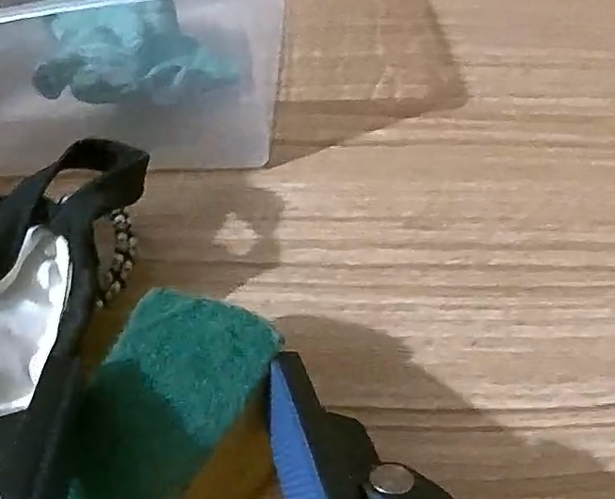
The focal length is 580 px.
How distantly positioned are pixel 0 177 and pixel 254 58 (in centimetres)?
11.9

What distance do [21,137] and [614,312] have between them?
209 millimetres

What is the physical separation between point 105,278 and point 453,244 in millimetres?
104

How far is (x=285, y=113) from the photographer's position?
8.88 inches

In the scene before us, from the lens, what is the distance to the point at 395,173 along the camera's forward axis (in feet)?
0.65

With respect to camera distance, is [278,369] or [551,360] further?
[551,360]

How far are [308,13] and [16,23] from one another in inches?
6.70

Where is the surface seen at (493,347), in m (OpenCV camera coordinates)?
(0.051, 0.026, 0.152)

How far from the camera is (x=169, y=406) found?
0.11 m

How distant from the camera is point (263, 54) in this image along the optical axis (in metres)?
0.17

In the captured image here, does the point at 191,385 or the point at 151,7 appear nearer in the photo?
the point at 191,385

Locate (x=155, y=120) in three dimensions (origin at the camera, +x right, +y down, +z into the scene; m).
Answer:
(-0.049, -0.043, 0.184)

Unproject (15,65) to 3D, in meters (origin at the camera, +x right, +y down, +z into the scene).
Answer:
(-0.092, -0.060, 0.164)

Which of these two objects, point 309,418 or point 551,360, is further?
point 551,360

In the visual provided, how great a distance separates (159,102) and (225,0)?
45mm

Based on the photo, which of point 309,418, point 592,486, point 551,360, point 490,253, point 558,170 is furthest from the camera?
point 558,170

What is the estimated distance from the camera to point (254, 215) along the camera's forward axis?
189 millimetres

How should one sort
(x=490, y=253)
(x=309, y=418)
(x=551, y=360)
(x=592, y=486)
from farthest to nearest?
(x=490, y=253)
(x=551, y=360)
(x=592, y=486)
(x=309, y=418)

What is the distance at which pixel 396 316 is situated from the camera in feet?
0.53

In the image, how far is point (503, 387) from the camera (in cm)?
14.4

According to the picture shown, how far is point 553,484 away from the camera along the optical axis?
0.12 meters

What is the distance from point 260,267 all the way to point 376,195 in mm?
47

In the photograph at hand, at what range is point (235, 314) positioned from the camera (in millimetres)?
124
